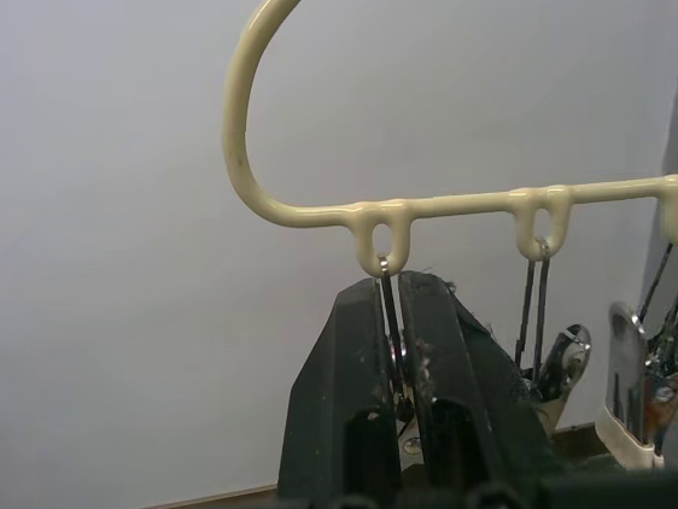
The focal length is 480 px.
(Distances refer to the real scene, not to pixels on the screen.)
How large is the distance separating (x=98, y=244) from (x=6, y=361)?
0.26 meters

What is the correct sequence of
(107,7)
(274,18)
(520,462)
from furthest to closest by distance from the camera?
1. (107,7)
2. (274,18)
3. (520,462)

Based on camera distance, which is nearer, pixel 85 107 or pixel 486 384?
pixel 486 384

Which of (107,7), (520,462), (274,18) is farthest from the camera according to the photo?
(107,7)

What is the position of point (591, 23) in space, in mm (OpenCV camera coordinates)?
(393, -358, 724)

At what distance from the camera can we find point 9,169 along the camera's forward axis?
0.72 meters

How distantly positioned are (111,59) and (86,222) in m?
0.25

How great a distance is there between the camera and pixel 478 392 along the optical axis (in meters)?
0.07

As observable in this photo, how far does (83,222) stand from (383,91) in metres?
0.51

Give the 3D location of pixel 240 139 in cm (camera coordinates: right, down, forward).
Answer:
(-2.2, -2.7, 11.2)

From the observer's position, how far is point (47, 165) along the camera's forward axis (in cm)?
72.5

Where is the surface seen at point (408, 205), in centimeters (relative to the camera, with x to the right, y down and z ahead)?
(1.8, -1.2, 12.1)

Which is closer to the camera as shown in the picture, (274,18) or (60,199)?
(274,18)

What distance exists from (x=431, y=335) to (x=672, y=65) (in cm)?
92.9

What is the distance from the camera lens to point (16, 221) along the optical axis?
0.74 m

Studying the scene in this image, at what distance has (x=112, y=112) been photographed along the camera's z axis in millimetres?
717

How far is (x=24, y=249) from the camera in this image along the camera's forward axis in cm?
75.3

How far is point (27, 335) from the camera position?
2.606 feet

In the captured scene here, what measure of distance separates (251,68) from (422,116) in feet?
2.26

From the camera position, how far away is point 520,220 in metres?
0.14

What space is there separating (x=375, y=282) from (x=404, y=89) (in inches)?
27.55

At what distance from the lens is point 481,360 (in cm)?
7.2
